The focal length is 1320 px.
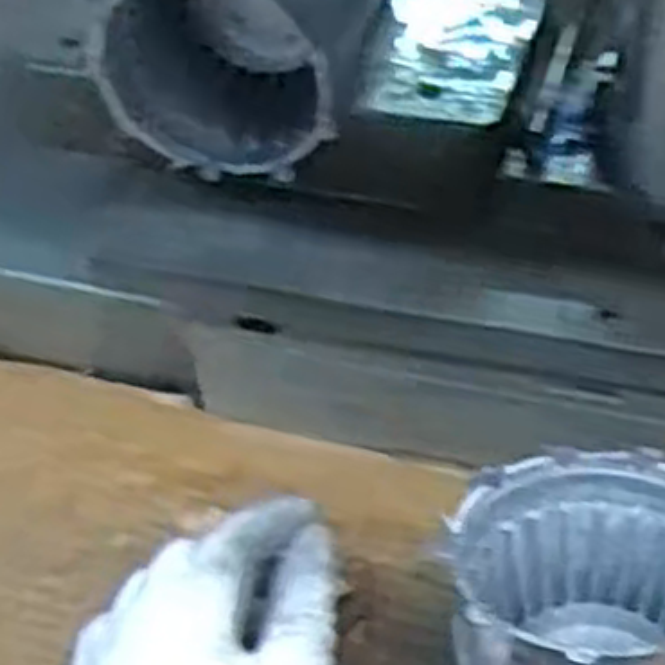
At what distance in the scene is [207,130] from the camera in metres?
0.568

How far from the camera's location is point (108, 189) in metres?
0.595

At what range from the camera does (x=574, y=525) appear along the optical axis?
45.5 centimetres

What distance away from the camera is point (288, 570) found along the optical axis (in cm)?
47.1

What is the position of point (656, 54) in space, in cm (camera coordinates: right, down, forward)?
(12.1, -10.3, 49.0)

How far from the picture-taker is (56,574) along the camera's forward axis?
0.560m

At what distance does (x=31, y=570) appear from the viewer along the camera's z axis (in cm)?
56.2

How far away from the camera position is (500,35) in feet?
1.851

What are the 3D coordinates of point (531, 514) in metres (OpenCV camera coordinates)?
(0.069, 0.063, 0.452)

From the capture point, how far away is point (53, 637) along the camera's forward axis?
0.536 meters

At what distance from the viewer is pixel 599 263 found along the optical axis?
21.20 inches

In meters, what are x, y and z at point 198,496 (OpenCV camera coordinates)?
(-0.059, 0.073, 0.592)
